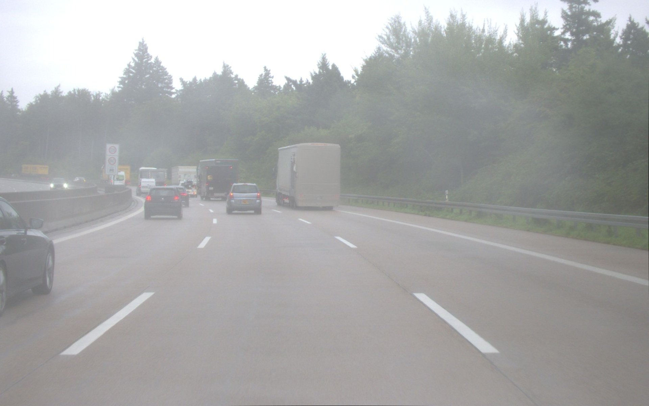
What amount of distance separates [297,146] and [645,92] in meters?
22.9

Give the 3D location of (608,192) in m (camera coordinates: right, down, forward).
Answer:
(11.19, -0.26, 45.29)

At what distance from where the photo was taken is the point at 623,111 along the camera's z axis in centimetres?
4853

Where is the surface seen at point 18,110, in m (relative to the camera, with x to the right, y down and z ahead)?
(-2.80, -0.81, 10.69)

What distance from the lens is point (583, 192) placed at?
47669 mm

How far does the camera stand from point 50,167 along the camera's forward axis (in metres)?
10.6

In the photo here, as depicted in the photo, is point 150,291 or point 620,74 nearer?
point 150,291

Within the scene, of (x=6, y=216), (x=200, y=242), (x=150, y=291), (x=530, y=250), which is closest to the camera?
(x=6, y=216)

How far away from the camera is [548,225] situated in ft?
128

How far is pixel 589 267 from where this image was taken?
70.7 feet

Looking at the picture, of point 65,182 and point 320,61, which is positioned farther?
point 320,61

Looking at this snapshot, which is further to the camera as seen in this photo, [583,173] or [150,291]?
[583,173]

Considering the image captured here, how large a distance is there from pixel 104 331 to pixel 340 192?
184 ft

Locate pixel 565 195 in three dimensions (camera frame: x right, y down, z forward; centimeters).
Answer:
(1043, -14, 4974)

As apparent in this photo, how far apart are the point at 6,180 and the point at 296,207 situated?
187 ft

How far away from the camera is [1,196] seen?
10785 millimetres

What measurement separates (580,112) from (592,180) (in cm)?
824

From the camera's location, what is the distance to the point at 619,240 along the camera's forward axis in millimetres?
30630

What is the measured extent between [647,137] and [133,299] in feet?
111

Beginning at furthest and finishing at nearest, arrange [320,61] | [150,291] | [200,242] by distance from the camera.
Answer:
1. [320,61]
2. [200,242]
3. [150,291]

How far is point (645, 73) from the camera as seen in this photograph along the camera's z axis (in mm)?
52777

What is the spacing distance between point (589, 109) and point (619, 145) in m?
6.93

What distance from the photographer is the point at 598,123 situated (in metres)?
49.0
